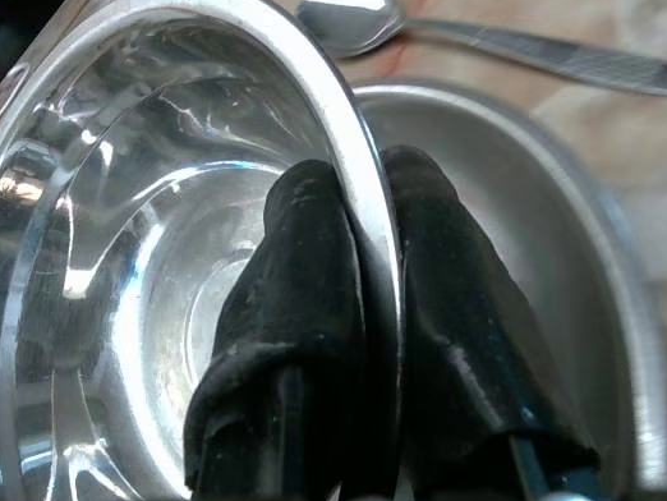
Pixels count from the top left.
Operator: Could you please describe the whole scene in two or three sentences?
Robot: Two black gripper fingers are pinching the rim of a shiny metal bowl, with one finger inside it and the other outside. Another metal bowl with a duller finish sits just behind it on the right. A metal utensil with a patterned handle lies at the top on a mottled pinkish-beige surface.
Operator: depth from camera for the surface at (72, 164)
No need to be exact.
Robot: 148 mm
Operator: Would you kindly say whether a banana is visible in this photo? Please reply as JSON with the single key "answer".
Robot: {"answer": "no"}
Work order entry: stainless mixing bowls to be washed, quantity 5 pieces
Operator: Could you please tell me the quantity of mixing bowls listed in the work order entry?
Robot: The work order lists 5 pieces.
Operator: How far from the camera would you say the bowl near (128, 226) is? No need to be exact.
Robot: 154 mm
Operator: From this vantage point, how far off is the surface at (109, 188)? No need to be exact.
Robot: 151 mm
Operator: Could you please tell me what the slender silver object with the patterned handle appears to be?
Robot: A metal spoon
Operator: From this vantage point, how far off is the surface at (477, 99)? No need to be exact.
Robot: 135 mm
